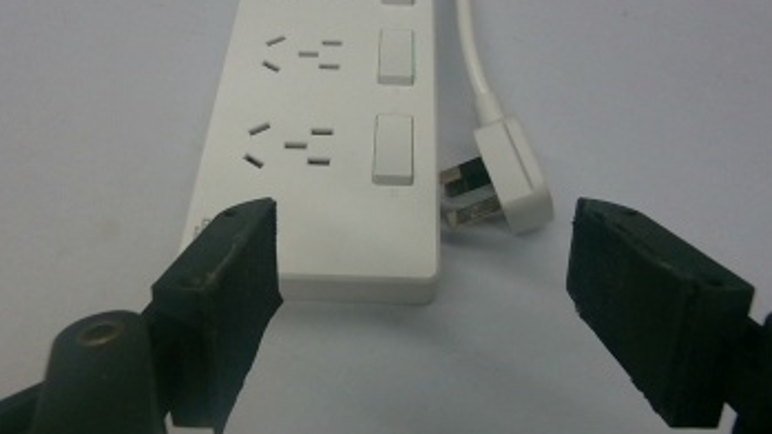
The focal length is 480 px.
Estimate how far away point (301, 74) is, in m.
0.190
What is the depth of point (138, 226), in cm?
18.6
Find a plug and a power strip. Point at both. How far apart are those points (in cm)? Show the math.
Plug: pixel (505, 169), depth ≈ 15.9 cm
Power strip: pixel (319, 142), depth ≈ 17.4 cm
Difference across the image ≈ 6.4 cm
Depth difference = 17.4 − 15.9 = 1.5 cm
Distance = √(difference across the image² + depth difference²) = √(6.4² + 1.5²) = 6.6 cm
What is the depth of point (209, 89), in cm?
21.8
